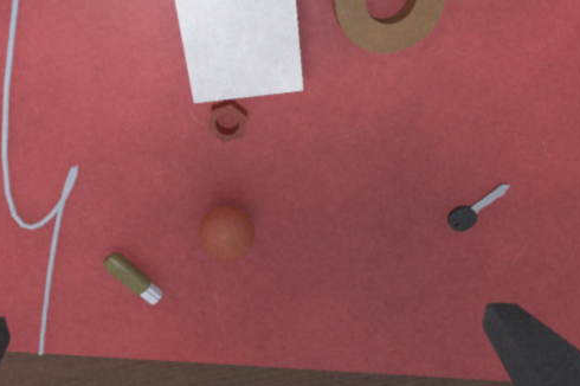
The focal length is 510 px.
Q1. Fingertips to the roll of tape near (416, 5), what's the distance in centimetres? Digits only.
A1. 26.2

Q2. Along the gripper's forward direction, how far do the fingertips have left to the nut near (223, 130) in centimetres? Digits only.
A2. 25.1

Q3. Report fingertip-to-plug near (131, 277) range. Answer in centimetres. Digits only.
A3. 32.3

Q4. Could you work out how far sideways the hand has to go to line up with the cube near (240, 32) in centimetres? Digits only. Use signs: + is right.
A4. -0.2

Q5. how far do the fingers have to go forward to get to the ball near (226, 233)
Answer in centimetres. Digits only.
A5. 21.9

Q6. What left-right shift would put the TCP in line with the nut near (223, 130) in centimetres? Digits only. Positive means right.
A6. -1.7

